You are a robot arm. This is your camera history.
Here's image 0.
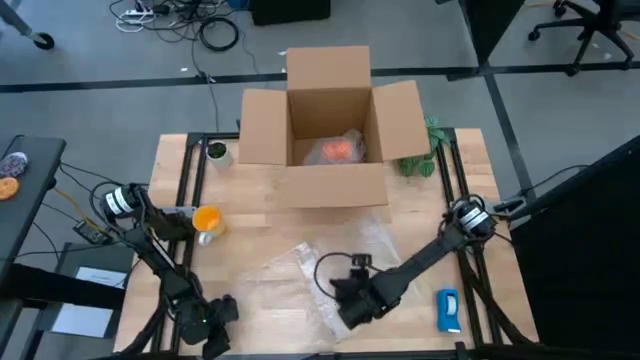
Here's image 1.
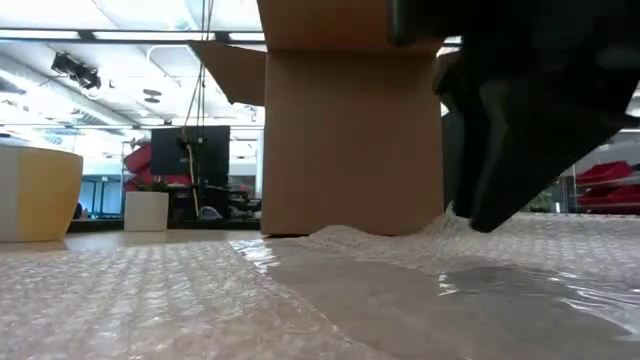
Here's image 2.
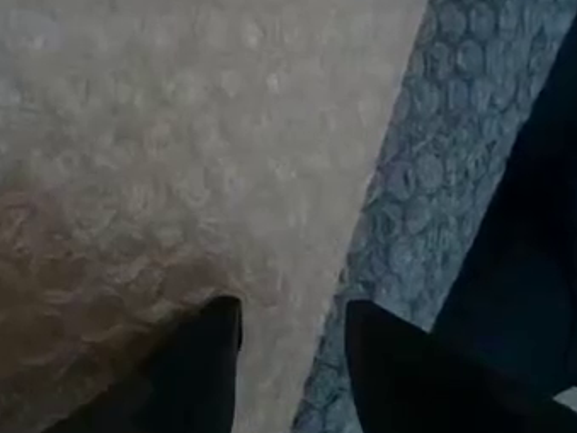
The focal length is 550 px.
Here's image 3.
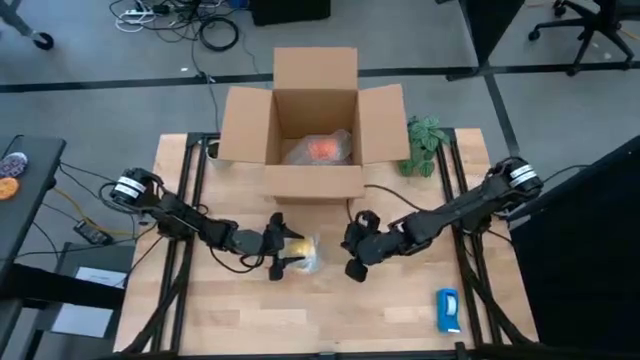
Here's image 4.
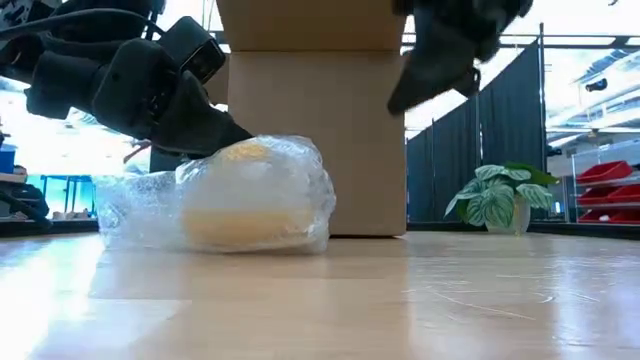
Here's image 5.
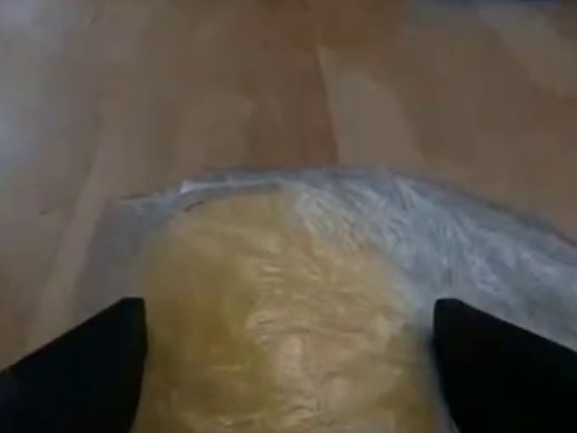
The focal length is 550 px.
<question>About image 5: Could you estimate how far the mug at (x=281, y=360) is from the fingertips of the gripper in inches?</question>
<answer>0.4 inches</answer>
